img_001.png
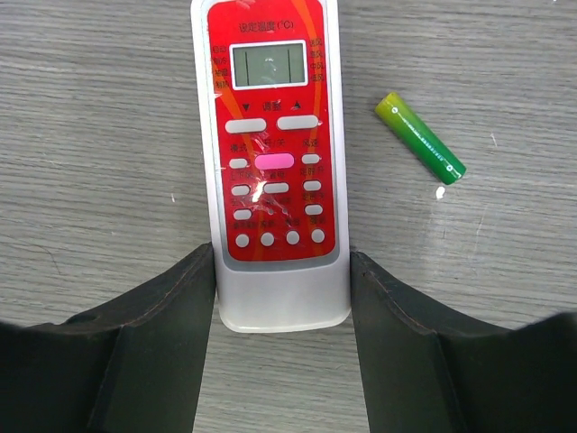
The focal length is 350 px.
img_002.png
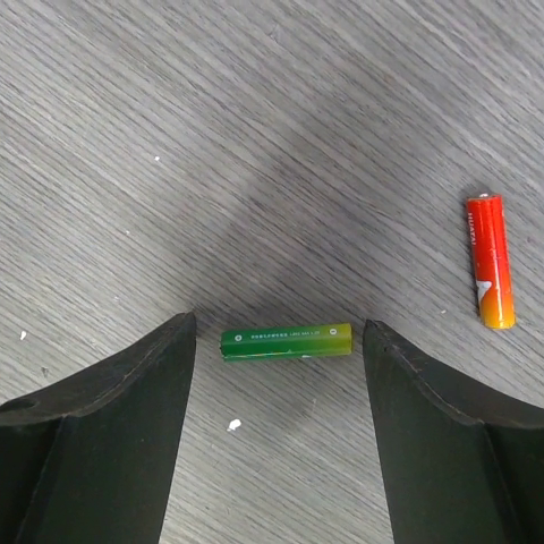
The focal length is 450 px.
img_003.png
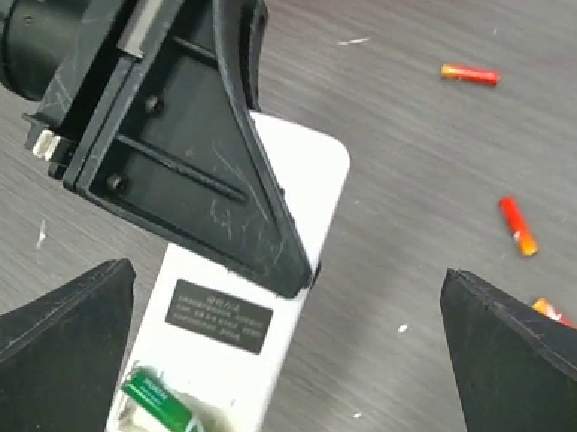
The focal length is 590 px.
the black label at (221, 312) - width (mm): 17
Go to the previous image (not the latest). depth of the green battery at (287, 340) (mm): 146
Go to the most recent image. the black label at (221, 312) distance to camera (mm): 208
